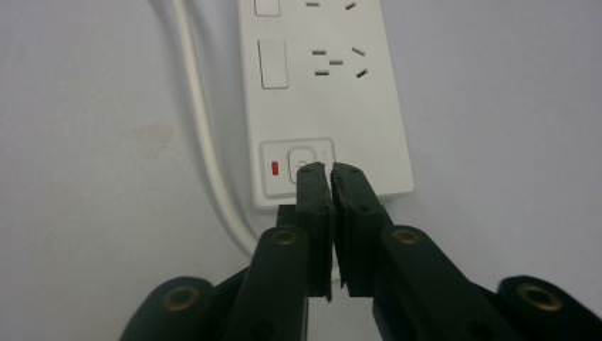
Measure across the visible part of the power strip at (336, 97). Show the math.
Actual size ≈ 8.3 cm
Endpoints: (246, 105), (396, 92)
Size in the image = √((396 − 246)² + (105 − 92)²) = 151 px
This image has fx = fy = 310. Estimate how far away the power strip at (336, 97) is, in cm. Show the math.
Distance from the camera = focal length × actual size ÷ size in the image = 310 × 8.3 ÷ 151 = 17.0 cm
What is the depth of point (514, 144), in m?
0.207
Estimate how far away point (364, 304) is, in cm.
17.0
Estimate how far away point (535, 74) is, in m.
0.223
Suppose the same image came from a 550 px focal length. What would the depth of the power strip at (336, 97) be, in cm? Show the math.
Distance from the camera = focal length × actual size ÷ size in the image = 550 × 8.3 ÷ 151 = 30.2 cm
